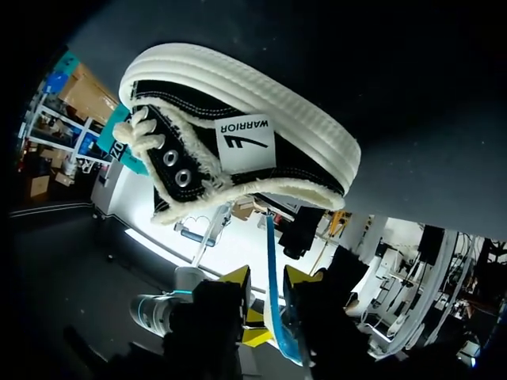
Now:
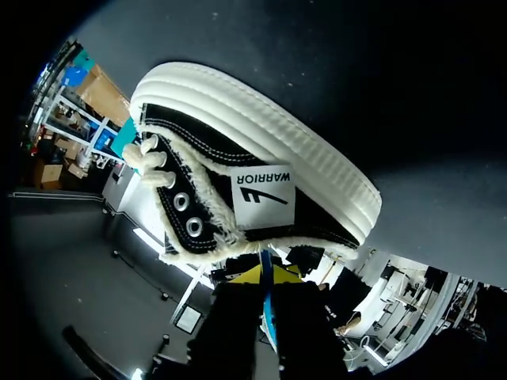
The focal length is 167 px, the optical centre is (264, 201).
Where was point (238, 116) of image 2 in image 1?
[220, 79]
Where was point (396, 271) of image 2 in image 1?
[389, 248]
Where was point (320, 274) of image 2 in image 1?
[313, 256]
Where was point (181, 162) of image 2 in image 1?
[170, 124]
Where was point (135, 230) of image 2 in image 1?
[126, 231]
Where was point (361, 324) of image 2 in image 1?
[360, 303]
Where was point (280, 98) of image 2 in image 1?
[257, 64]
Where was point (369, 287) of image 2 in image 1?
[366, 266]
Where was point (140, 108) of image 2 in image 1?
[131, 86]
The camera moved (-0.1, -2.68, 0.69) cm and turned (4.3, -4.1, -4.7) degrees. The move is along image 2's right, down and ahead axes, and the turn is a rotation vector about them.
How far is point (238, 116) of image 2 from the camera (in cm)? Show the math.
In image 1: (220, 79)
Lens distortion: too large to triangulate
Depth by eye ≈ 8.5 cm
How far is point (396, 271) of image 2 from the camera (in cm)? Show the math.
In image 1: (389, 248)
Lens distortion: too large to triangulate
Depth by eye ≈ 306.4 cm
